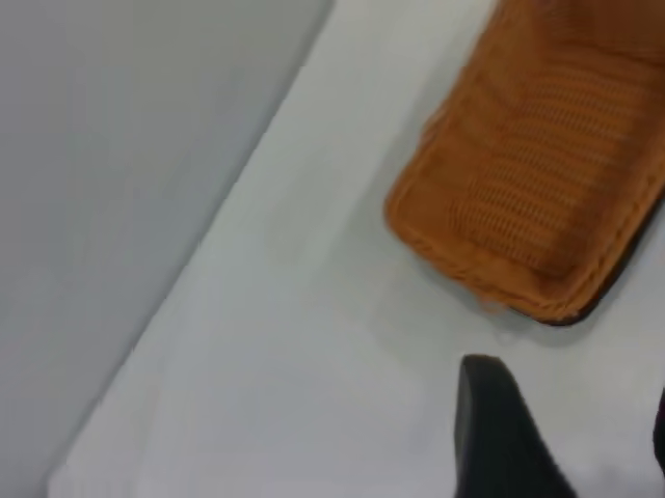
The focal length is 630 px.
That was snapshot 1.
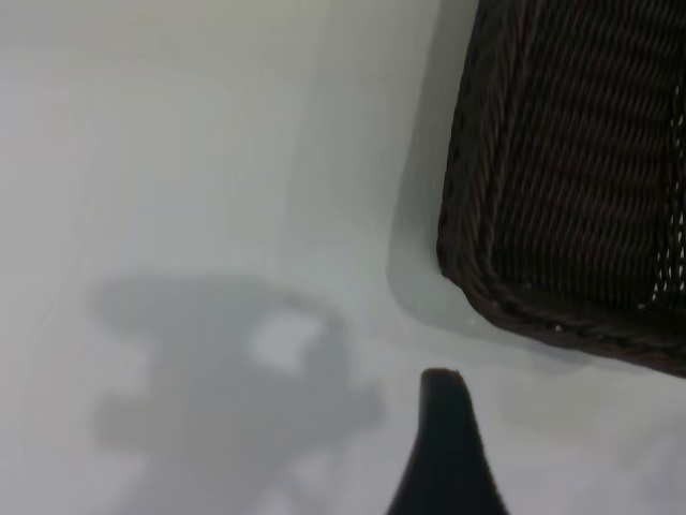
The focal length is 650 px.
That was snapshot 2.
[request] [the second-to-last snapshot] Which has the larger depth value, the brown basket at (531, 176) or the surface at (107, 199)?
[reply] the surface at (107, 199)
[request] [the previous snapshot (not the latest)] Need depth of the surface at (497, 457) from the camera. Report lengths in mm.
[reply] 90 millimetres
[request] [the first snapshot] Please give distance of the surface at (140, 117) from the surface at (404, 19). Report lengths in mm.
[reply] 336 millimetres
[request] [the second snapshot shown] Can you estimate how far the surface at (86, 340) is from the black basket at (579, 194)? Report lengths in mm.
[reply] 300 millimetres
